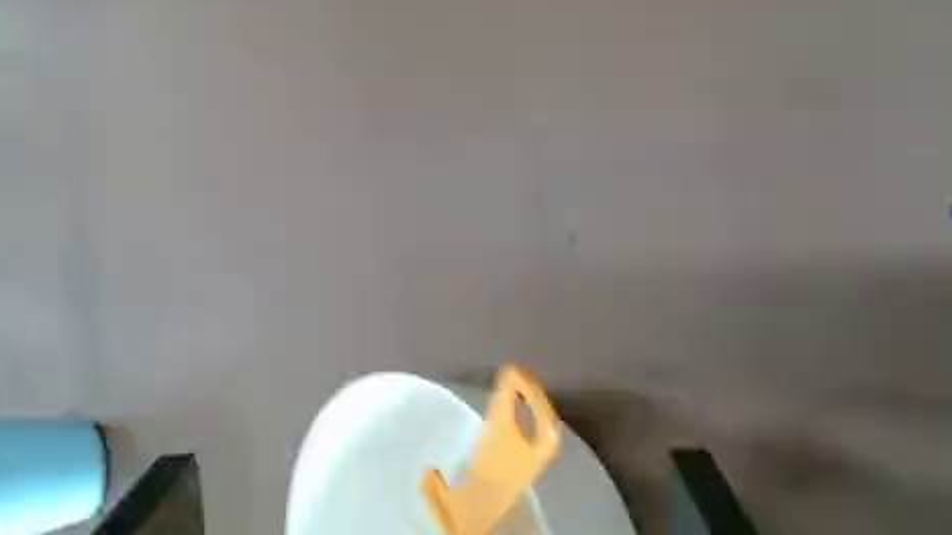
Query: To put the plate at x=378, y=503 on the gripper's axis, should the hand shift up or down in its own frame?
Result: Down
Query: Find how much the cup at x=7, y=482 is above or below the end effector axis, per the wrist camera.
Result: 14.1 cm down
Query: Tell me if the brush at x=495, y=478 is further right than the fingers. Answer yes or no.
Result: Yes
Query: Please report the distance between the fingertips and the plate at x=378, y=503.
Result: ~10.4 cm
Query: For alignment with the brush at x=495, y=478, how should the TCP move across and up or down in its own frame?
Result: 1.1 cm right, then 2.7 cm down
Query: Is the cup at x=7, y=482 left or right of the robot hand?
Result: Left
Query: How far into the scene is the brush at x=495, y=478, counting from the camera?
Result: ~20.2 cm
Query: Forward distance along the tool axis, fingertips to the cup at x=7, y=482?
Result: ~25.5 cm
